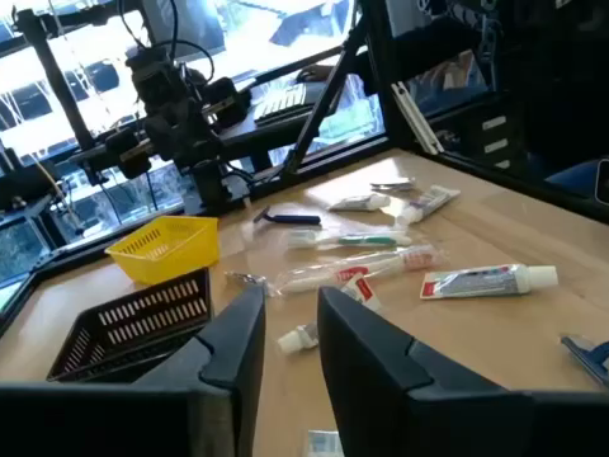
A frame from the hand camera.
the small tube seen at (505, 279) separation from fingertips: 30 cm.
